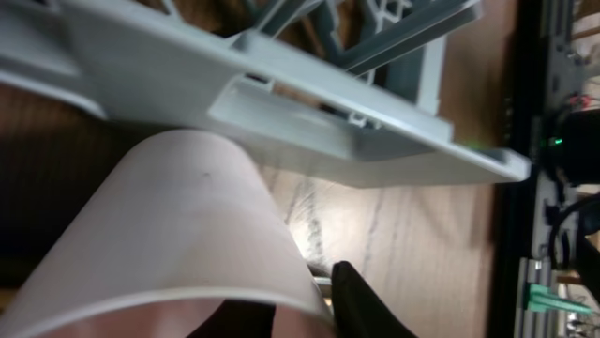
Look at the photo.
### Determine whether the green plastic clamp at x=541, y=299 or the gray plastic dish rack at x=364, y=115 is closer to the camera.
The gray plastic dish rack

